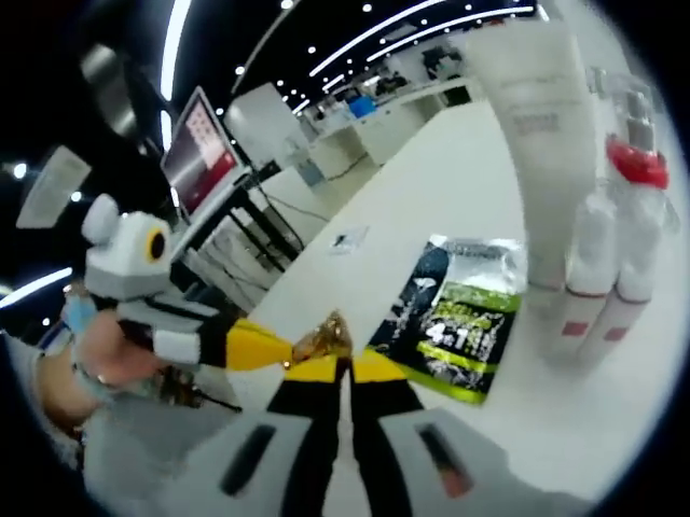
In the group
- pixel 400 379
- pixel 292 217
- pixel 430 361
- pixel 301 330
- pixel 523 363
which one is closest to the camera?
pixel 400 379

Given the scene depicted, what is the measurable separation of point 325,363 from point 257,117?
447.7cm

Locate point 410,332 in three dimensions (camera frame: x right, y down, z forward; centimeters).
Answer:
(5.6, 6.5, 18.3)

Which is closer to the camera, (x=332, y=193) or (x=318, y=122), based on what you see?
(x=332, y=193)

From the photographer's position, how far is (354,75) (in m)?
3.91

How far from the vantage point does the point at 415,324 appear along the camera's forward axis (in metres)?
0.18

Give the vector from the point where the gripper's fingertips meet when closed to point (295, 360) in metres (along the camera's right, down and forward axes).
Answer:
(-0.046, 0.017, 0.016)

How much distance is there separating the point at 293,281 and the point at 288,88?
5332 millimetres

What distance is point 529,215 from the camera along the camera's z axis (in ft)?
0.30

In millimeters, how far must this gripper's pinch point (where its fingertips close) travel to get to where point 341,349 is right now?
19

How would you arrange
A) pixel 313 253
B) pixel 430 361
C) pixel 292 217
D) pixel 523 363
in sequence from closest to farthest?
pixel 523 363 → pixel 430 361 → pixel 313 253 → pixel 292 217

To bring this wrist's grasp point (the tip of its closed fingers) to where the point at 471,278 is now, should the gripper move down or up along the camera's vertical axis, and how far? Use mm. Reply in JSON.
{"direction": "up", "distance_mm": 36}

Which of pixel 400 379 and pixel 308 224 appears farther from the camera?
pixel 308 224

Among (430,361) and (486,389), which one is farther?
(430,361)

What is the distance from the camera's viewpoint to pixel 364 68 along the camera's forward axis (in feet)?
12.20

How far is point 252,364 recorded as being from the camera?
0.418ft

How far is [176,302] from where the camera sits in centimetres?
15.1

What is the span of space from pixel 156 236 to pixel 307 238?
2.02 m

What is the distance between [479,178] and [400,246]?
17.4cm

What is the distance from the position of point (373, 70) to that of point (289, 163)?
2.77m

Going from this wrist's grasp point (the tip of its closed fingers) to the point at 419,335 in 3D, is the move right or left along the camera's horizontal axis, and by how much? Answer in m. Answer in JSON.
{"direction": "right", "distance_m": 0.051}

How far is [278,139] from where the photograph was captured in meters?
3.71

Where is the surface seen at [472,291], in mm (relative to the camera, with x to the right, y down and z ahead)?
(110, 30, 173)

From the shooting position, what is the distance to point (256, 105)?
128.05 inches

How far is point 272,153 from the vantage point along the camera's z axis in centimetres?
374.7

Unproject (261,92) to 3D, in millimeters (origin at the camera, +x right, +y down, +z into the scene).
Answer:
(-1605, -3136, 3219)

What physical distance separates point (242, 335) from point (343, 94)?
487.4cm
